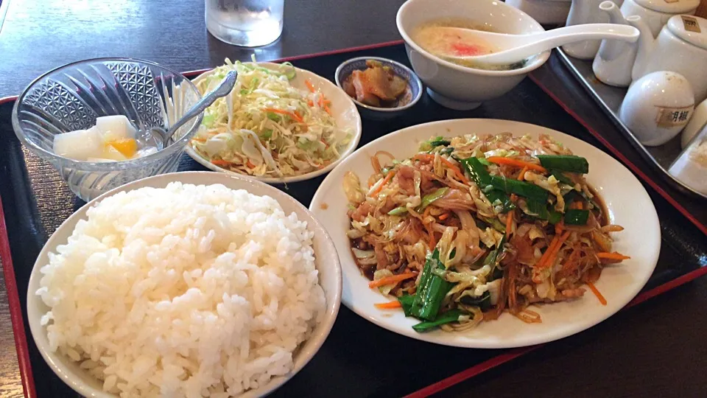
Taking depth into account, the stir-fried pork and vegetables @ (479, 228) and the shredded cabbage @ (266, 124) are 7.8 in apart.
Taking depth into account, the white condiment shaker @ (658, 107) and the cabbage salad plate @ (286, 112) are 13.0 in apart.
Taking depth into account, the spot at (476, 196) and the spot at (353, 330) are 5.3 in apart.
